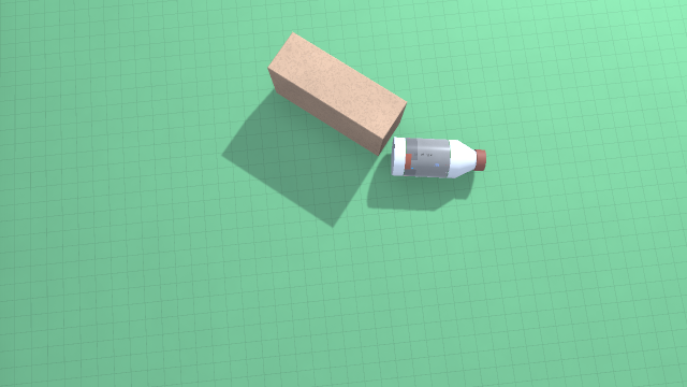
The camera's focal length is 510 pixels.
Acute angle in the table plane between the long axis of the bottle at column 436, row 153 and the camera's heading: 87°
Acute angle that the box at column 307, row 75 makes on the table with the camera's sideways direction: 33°
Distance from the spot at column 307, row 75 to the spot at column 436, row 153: 20 cm
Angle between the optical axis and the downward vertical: 10°
